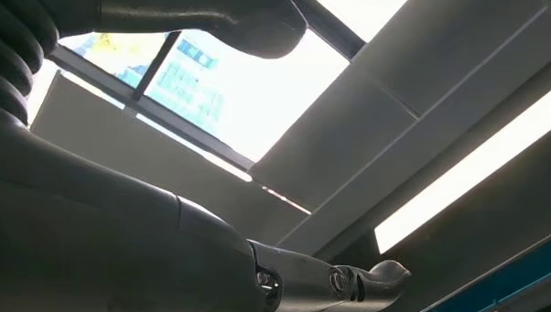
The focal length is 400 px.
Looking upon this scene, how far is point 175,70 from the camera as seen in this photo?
2454 millimetres

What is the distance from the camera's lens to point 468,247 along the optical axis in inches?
85.98

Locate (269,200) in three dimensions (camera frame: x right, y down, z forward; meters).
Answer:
(-0.038, 0.313, 2.737)

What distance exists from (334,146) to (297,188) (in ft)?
1.318

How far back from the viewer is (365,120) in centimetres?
242.6

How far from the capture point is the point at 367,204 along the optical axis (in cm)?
263.8

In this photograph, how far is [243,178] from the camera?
264.2 cm

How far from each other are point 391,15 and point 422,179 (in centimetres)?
102.3

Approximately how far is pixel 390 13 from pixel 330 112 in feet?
2.169

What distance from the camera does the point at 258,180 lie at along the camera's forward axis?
2.690 metres

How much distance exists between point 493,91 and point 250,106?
1479 mm

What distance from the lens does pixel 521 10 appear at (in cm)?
204.0

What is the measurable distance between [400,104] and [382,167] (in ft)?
1.383

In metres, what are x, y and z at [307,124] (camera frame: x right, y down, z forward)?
(0.207, -0.194, 2.485)

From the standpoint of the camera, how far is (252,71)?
2.463 meters

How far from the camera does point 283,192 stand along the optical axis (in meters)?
2.731

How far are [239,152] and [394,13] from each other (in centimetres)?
132.3

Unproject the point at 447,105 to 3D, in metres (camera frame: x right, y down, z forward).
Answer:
(1.022, -0.300, 2.299)
